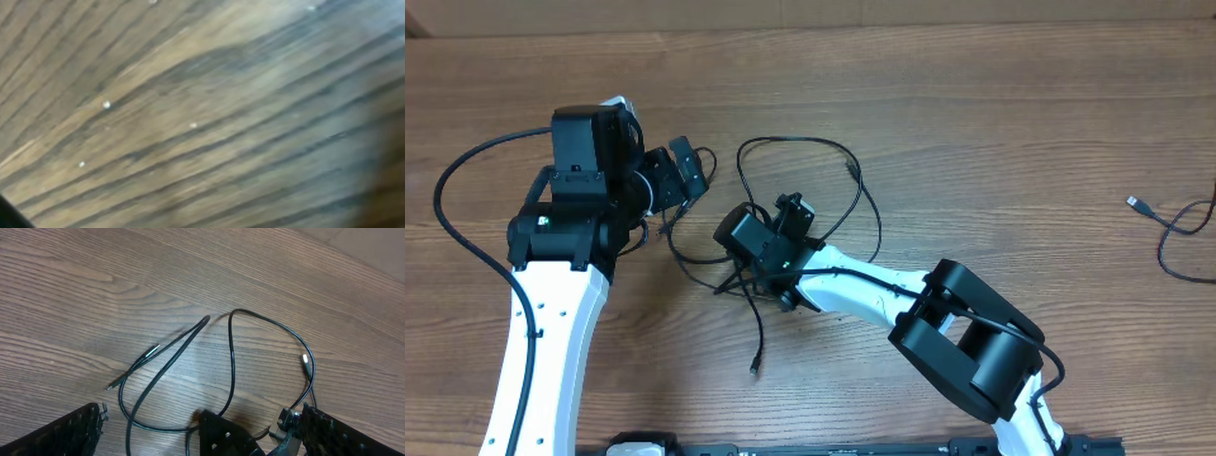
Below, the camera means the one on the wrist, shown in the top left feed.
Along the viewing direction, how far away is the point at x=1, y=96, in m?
0.131
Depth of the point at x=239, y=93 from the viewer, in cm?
9.4
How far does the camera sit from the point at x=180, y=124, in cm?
10.1
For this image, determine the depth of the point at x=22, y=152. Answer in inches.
5.0
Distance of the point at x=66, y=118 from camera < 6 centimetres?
no
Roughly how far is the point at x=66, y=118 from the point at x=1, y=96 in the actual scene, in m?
0.030
